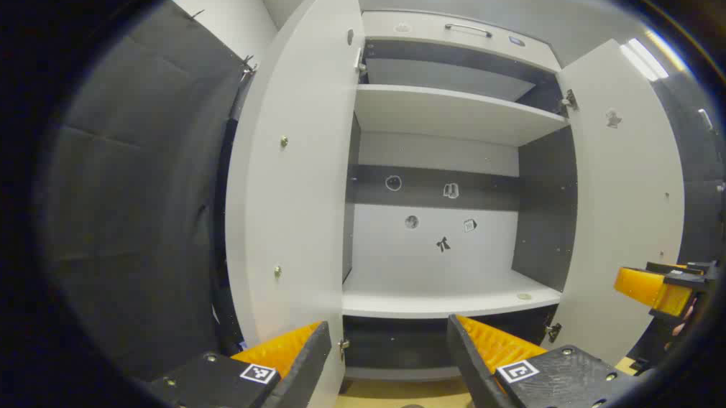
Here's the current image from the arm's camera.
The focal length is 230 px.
Distance, the spot at pixel (x=248, y=99) to the spot at pixel (x=474, y=251)?
A: 131 centimeters B: 64 centimeters
B
how far is it the spot at pixel (x=212, y=314) to the spot at pixel (x=493, y=354)
A: 83 centimeters B: 119 centimeters
B
depth from camera for the spot at pixel (x=212, y=314)
A: 80 centimeters B: 45 centimeters
A
The spot at pixel (x=493, y=354) is how far from the camera?
A: 8 centimeters B: 5 centimeters C: 4 centimeters D: 12 centimeters
A
